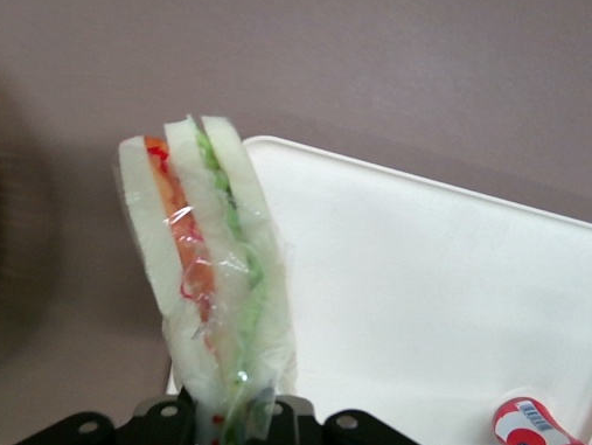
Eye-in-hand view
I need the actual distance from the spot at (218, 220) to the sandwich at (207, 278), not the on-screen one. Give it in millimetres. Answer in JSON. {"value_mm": 24}
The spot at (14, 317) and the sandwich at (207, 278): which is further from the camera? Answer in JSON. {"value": "spot at (14, 317)"}
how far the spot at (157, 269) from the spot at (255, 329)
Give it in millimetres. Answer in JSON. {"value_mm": 41}
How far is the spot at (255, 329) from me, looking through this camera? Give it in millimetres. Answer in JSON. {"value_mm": 140}
